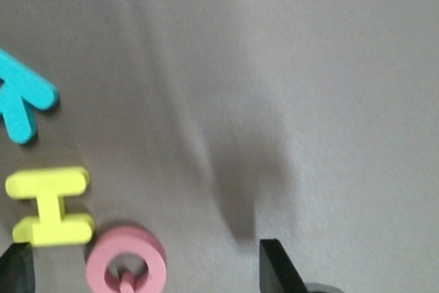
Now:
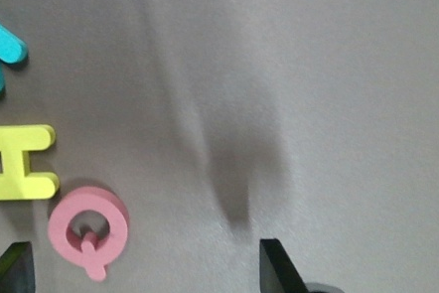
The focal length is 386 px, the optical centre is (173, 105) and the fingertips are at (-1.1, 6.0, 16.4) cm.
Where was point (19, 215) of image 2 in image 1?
[55, 260]
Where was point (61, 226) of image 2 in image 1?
[99, 270]
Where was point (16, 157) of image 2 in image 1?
[51, 202]
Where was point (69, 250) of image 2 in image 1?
out of view
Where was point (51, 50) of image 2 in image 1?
[79, 91]
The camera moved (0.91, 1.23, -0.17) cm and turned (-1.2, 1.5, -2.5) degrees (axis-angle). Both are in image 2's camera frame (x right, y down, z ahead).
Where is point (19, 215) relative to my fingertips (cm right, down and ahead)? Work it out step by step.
Match in image 1: (55, 260)
Lens distortion: small
With the camera's turn undone = (55, 260) rotated by (1.2, -1.5, 2.5) degrees = (38, 246)
Parallax in y = 246 - 215 = 31 px
Pixels from centre = 246 - 105 = 141 px
Depth = (focal length × move down - pixels from centre × move ahead) / parallax = (386 × 1.23 - 141 × (-0.17)) / 31 = (474.78 - (-23.97)) / 31 = 498.75 / 31 = 16.1 cm
Right of the camera = (x - centre x) × depth / focal length = (19 - 173) × 16.1 / 386 = -6.4 cm
Down from the camera = (y - centre y) × depth / focal length = (215 - 105) × 16.1 / 386 = 4.6 cm
Offset = (right, down, depth) - fingertips = (-6.4, 4.6, 16.1) - (-1.1, 6.0, 16.4) = (-5.3, -1.4, -0.3) cm
Between the fingers? no
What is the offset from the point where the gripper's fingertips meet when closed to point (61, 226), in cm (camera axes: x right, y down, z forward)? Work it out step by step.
Match in image 1: (99, 270)
Lens distortion: small
With the camera's turn undone = (99, 270) rotated by (1.2, -1.5, 2.5) degrees = (82, 258)
Parallax in y = 258 - 226 = 32 px
Pixels from centre = 258 - 105 = 153 px
Depth = (focal length × move down - pixels from centre × move ahead) / parallax = (386 × 1.23 - 153 × (-0.17)) / 32 = (474.78 - (-26.01)) / 32 = 500.79 / 32 = 15.6 cm
Right of the camera = (x - centre x) × depth / focal length = (61 - 173) × 15.6 / 386 = -4.5 cm
Down from the camera = (y - centre y) × depth / focal length = (226 - 105) × 15.6 / 386 = 4.9 cm
Offset = (right, down, depth) - fingertips = (-4.5, 4.9, 15.6) - (-1.1, 6.0, 16.4) = (-3.4, -1.1, -0.8) cm
Between the fingers? maybe
